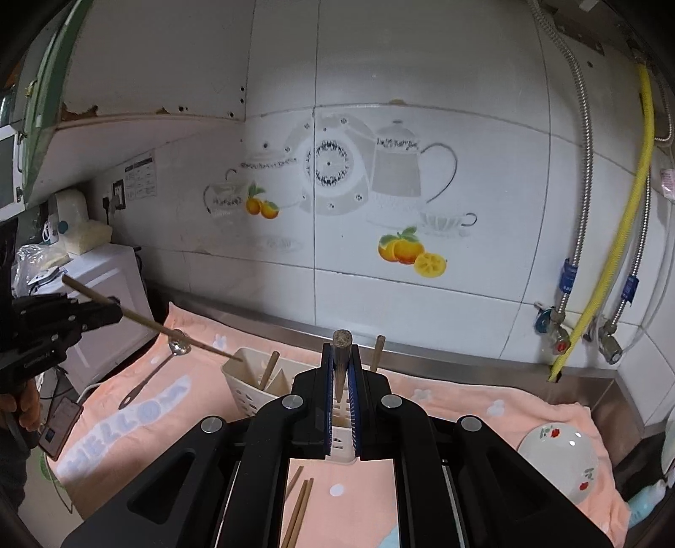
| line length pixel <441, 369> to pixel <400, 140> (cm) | 34.7 |
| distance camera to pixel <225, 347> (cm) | 50.9 |
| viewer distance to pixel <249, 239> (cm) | 43.3 |
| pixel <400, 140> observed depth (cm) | 29.0 |
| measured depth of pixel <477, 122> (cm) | 24.4 |
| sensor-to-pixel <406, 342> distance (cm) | 41.3 |
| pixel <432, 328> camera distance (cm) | 38.7 |
